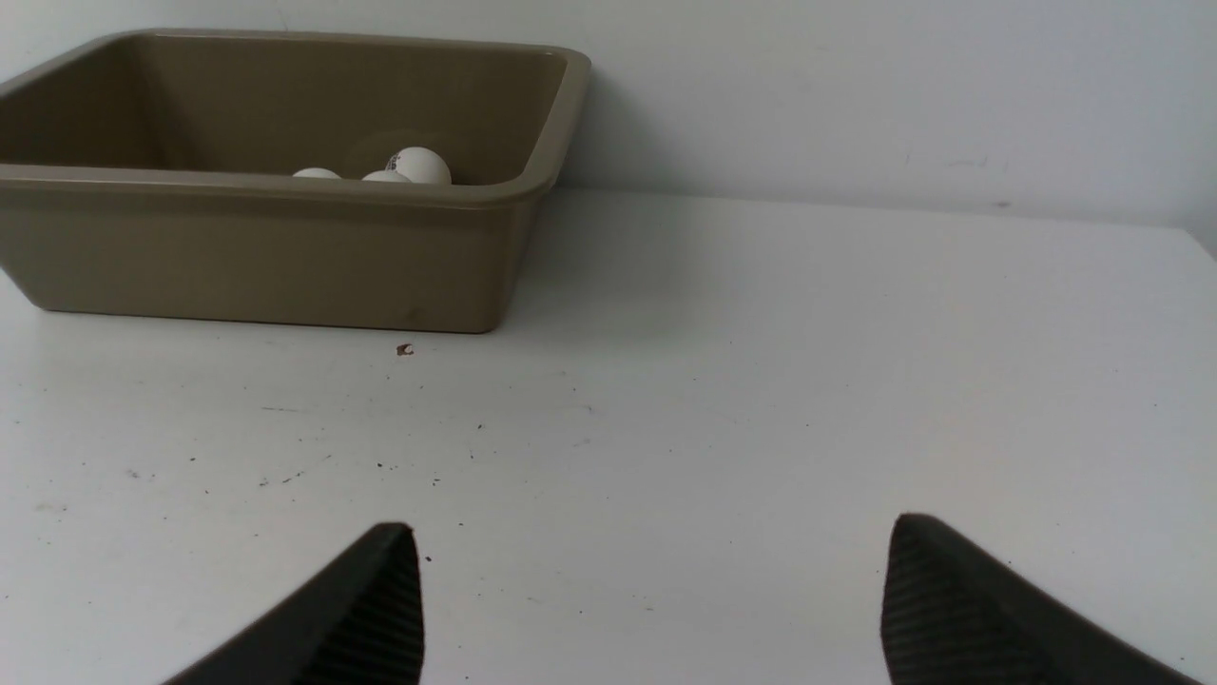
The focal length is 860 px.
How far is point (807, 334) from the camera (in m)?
0.453
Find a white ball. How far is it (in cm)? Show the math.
Location: (415, 163)
Edges: (389, 163), (448, 166)
Apparent size = sqrt((448 - 389)^2 + (166 - 163)^2) = 59 px
True size ≈ 3.6 cm
Depth = focal length * true size / apparent size = 860 * 3.6 / 59 = 52.5 cm
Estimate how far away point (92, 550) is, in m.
0.316
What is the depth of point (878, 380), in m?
0.423
